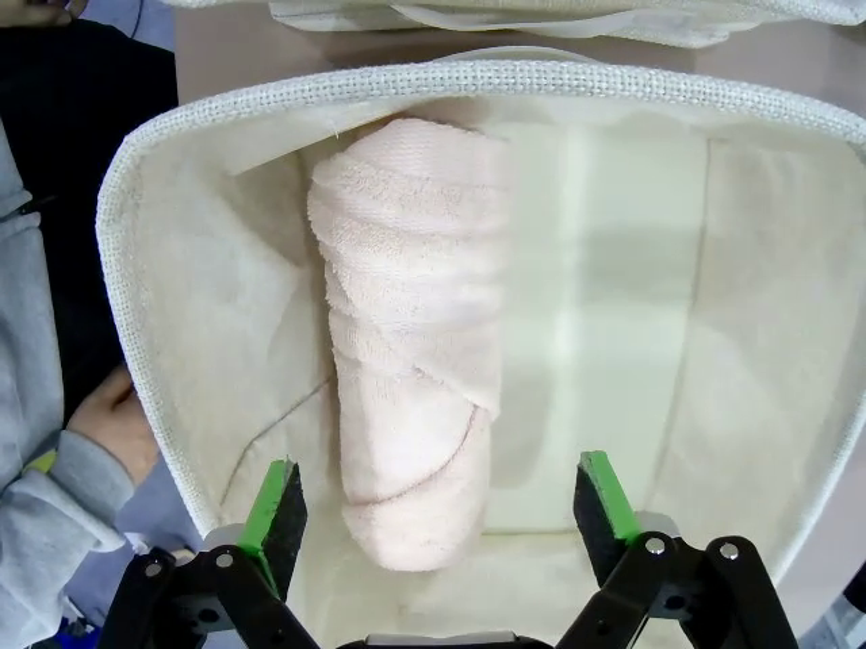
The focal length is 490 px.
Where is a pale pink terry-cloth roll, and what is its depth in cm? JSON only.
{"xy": [407, 206], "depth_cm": 15.8}
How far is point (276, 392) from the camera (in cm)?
20.5
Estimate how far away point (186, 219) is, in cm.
13.2
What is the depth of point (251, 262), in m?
0.173
